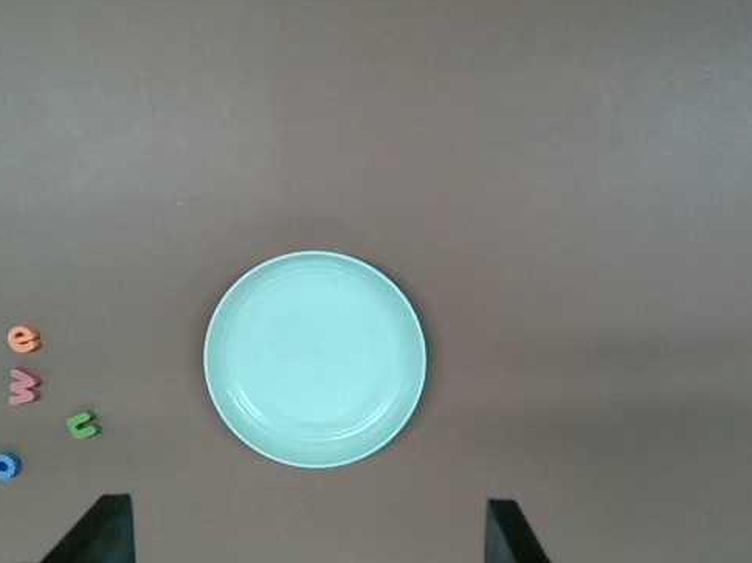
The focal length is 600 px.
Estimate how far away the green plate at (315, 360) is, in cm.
53.8
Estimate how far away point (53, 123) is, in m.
0.541
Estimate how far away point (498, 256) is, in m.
0.545
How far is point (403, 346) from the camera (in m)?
0.546
